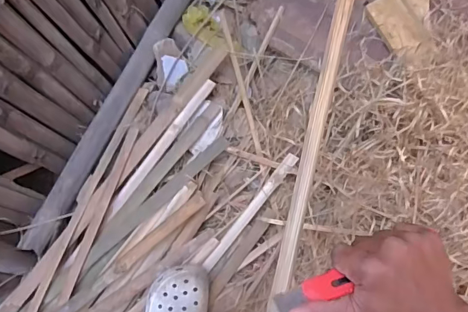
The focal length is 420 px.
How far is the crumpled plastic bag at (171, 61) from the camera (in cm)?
87.1
